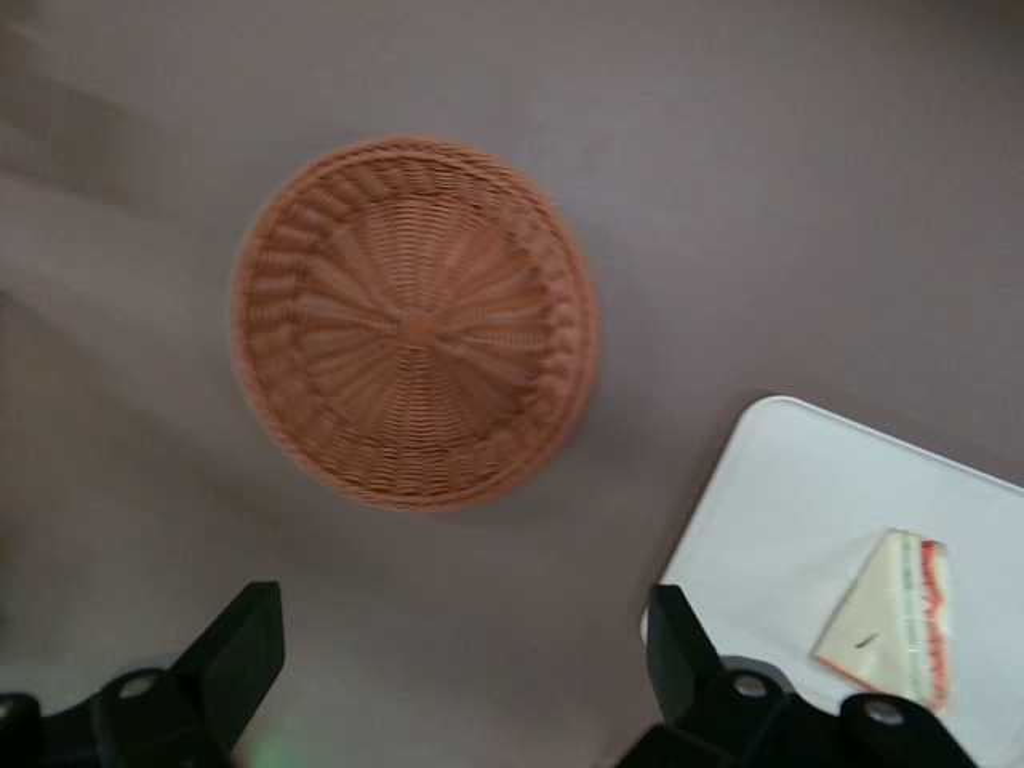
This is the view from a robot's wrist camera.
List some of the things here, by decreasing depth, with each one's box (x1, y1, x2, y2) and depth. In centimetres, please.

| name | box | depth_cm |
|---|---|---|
| white tray | [661, 397, 1024, 768] | 53.7 |
| brown wicker basket | [232, 136, 598, 512] | 52.2 |

